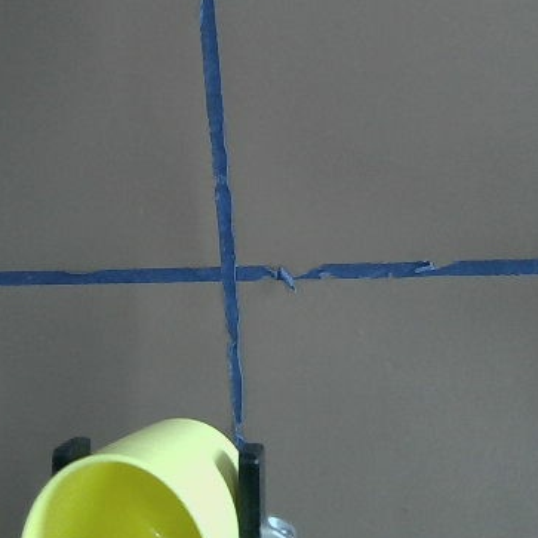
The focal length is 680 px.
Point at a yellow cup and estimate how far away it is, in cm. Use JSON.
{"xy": [159, 507], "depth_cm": 26.2}
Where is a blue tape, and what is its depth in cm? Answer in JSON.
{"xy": [221, 233], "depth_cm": 43.5}
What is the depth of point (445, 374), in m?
0.431
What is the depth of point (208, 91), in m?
0.420
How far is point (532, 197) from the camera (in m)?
0.404
